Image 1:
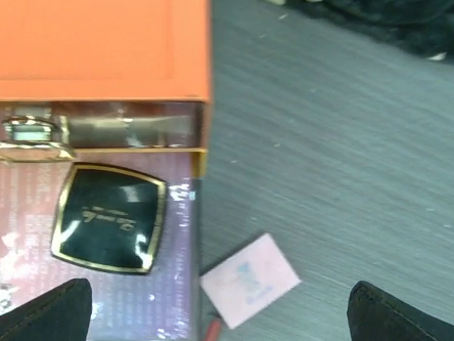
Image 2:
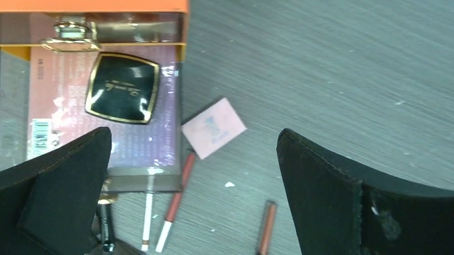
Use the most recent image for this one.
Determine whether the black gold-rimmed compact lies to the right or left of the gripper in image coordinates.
left

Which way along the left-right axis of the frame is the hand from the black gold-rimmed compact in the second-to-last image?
right

